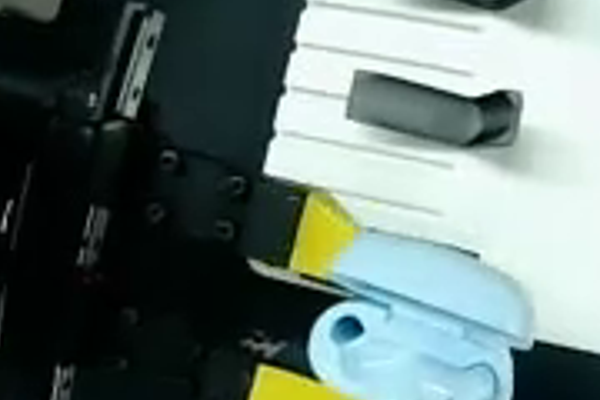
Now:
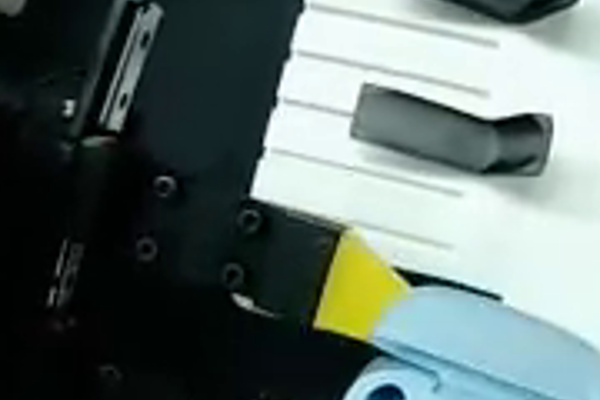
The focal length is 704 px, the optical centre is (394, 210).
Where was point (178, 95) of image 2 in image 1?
[191, 85]
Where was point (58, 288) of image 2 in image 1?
[86, 248]
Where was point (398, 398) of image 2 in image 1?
[359, 329]
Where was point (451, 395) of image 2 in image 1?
[400, 324]
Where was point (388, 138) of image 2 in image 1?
[379, 117]
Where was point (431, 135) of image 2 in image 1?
[419, 113]
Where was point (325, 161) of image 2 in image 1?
[329, 141]
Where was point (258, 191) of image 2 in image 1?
[270, 168]
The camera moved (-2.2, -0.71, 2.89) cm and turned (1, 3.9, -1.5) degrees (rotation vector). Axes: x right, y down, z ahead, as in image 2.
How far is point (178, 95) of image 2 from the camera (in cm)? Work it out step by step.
Match in image 1: (191, 85)
Lens distortion: too large to triangulate
Depth by eye: about 28.4 cm
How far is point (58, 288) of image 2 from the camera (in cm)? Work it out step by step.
Match in image 1: (86, 248)
Lens distortion: too large to triangulate
Depth by eye: about 14.7 cm
